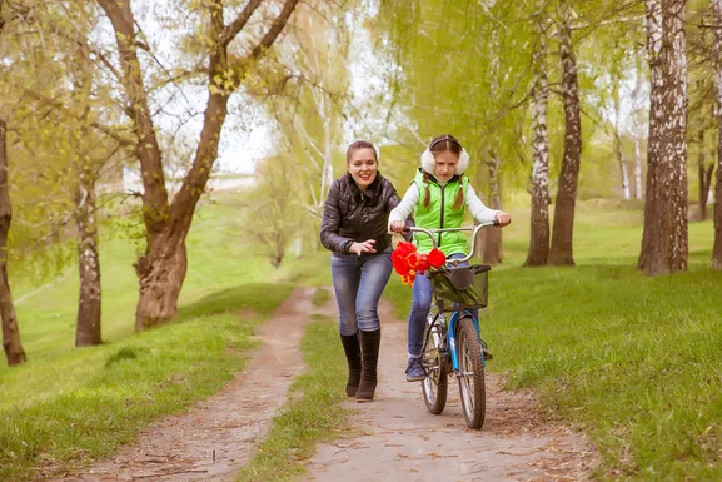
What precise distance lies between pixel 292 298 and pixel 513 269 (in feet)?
42.5

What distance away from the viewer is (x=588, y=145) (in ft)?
244

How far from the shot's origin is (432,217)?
43.4 feet

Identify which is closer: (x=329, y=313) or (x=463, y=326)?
(x=463, y=326)

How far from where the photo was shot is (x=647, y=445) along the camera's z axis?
8885 mm

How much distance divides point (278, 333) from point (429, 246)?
2301cm

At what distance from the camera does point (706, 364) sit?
12453 mm

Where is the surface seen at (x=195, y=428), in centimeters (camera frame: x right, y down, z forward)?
(-146, 166, 1473)

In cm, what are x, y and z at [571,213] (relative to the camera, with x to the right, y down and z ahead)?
(580, -76, 4589)

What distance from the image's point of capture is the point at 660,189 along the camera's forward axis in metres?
30.9

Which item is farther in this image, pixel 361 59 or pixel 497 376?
pixel 361 59

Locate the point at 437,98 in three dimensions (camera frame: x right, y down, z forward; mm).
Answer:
(2523, -4715, 54999)

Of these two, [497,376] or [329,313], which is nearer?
[497,376]

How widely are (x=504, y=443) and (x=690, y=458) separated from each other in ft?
9.66

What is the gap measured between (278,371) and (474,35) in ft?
21.5

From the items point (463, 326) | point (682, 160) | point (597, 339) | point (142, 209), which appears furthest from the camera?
point (142, 209)

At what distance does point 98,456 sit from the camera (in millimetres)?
12386

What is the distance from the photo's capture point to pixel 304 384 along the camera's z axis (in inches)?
739

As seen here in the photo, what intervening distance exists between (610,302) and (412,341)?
37.4 ft

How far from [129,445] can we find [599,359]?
438 centimetres

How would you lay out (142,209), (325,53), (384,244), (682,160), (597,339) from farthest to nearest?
(325,53), (142,209), (682,160), (597,339), (384,244)

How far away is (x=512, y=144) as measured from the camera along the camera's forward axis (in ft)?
129

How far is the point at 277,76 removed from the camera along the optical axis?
40416 millimetres
